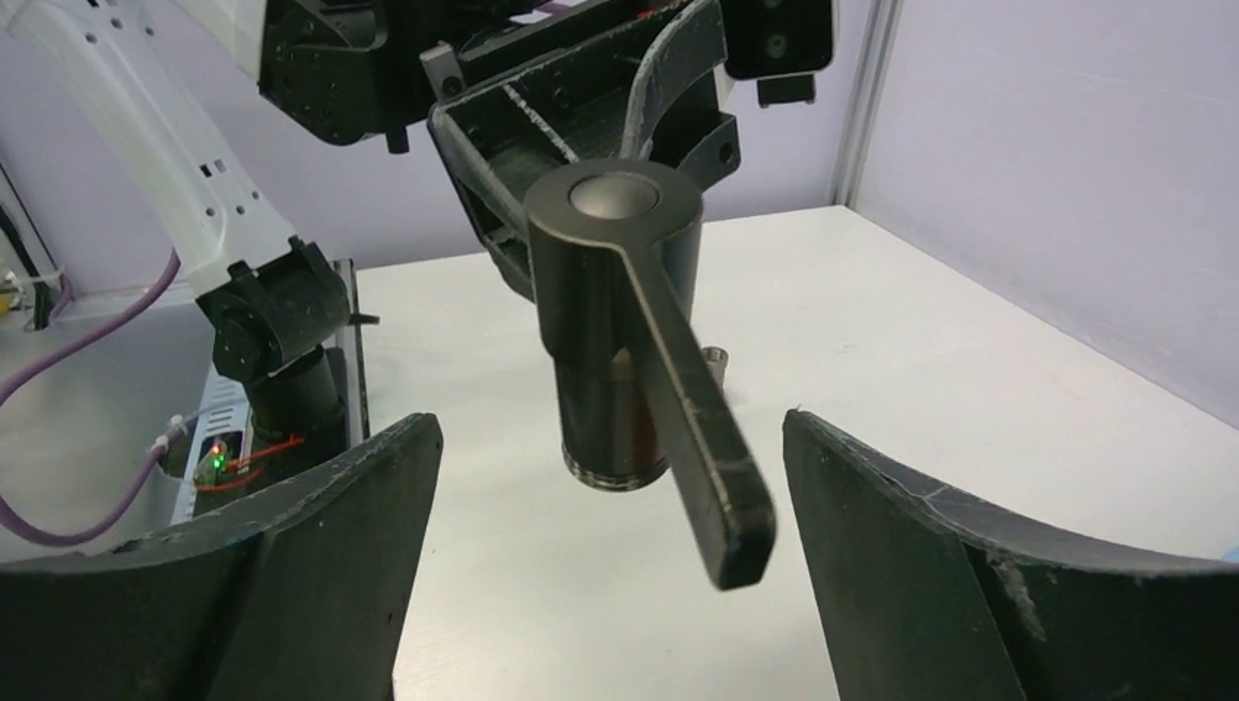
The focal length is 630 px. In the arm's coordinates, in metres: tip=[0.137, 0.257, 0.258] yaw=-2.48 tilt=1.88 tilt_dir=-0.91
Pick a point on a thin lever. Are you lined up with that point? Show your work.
Thin lever: at (612, 211)
Going straight down, the gripper lands at: (609, 423)
Error right in the image ≈ 0.000 m
Error up in the image ≈ -0.021 m, after correcting for the viewing angle (in raw pixels, the point is above the landing spot)
Image right, in the arm's axes = (cos(yaw), sin(yaw)) = (cos(-2.48), sin(-2.48)) = (-0.789, -0.614)
Image up, in the arm's axes = (-sin(yaw), cos(yaw)) = (0.614, -0.789)
Move = error right × image right + error up × image up = 0.000 × (-0.789, -0.614) + (-0.021) × (0.614, -0.789) = (-0.013, 0.017) m
New position = tip + move = (0.137, 0.257) + (-0.013, 0.017) = (0.124, 0.274) m
Length of the move = √((-0.013)² + 0.017²) = 0.021 m
Lined up (within 0.02 m)? 0.021 ≥ 0.02, so no
